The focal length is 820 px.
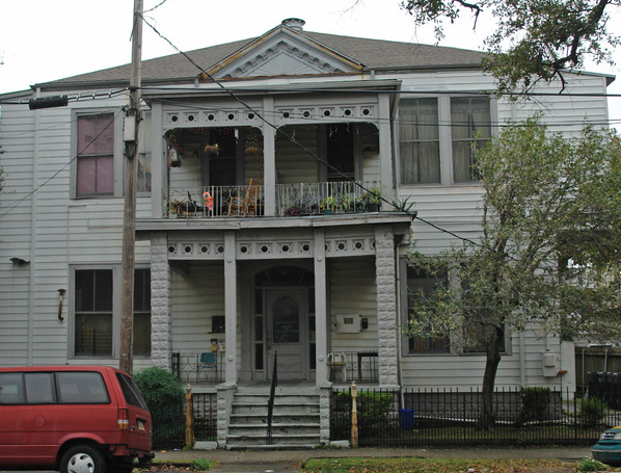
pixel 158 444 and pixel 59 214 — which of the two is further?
pixel 59 214

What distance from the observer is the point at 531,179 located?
52.2 ft

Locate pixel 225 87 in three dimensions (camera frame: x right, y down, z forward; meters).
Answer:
(-1.92, -3.36, 18.74)

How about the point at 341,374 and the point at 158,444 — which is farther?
the point at 341,374

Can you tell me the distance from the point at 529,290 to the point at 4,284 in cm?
1271

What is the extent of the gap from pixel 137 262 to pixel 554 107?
10.8 meters

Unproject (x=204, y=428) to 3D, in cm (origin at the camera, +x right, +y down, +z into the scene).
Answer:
(-224, 404, 1712)

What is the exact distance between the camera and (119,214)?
20.3 metres

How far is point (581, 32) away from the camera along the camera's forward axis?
41.1ft

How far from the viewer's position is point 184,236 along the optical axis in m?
18.1

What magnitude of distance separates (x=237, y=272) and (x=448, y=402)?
18.9 ft

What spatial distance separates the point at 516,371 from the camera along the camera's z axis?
1948 centimetres

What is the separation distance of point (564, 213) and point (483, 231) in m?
2.03

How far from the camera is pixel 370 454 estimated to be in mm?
14913

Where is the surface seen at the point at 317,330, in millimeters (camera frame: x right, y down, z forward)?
(141, 1977, 17355)

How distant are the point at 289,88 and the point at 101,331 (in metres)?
7.50

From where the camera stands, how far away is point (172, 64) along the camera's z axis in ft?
73.5

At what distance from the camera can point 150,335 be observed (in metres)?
19.8

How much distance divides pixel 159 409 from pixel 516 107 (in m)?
11.1

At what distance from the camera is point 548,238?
1602 cm

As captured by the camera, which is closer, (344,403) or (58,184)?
(344,403)
